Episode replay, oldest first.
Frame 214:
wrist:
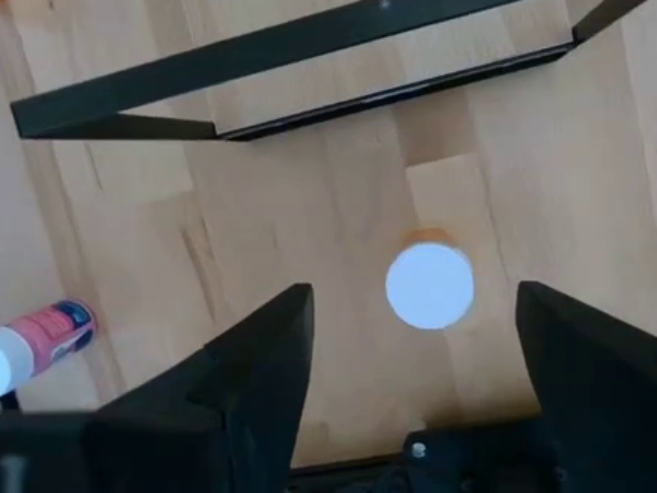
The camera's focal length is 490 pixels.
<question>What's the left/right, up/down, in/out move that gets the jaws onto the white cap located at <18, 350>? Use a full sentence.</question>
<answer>The displacement from the fingertips to the white cap located at <18, 350> in the end-effector frame is 22.1 cm to the left, 11.7 cm down and 14.6 cm forward.</answer>
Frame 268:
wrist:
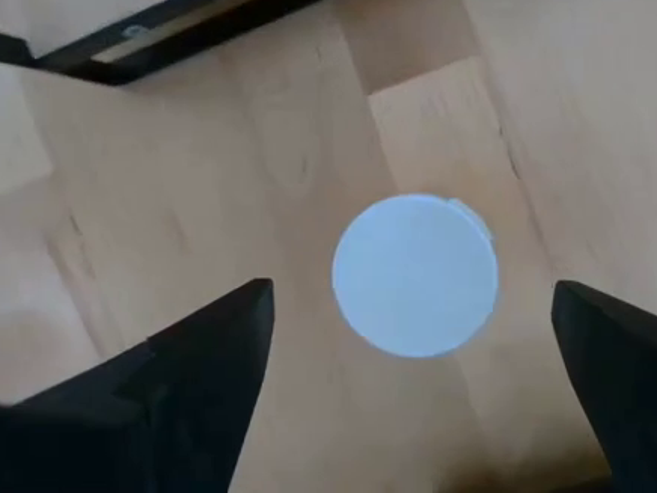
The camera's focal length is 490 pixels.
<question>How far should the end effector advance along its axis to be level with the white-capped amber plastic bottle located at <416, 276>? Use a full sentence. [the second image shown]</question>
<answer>Ignoring sideways offset, the white-capped amber plastic bottle located at <416, 276> is ahead of the fingertips along the tool axis by 2.5 cm.</answer>
